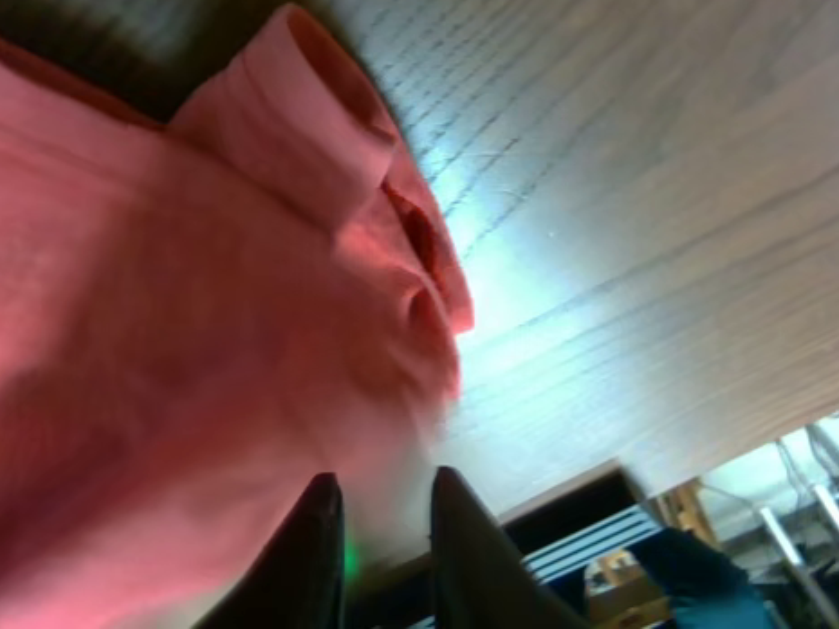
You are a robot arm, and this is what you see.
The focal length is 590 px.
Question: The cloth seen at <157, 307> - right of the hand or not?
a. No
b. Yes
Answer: a

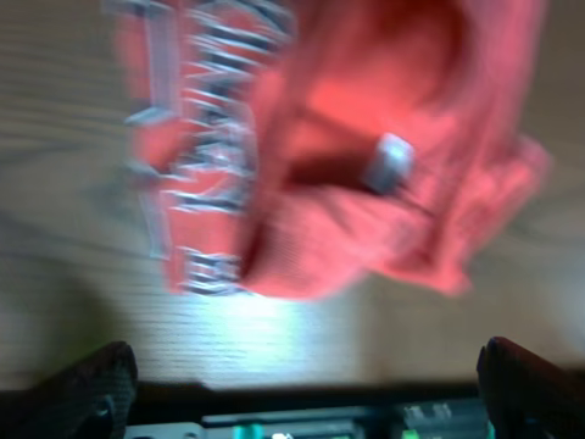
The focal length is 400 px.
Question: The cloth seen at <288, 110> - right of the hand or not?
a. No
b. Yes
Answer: a

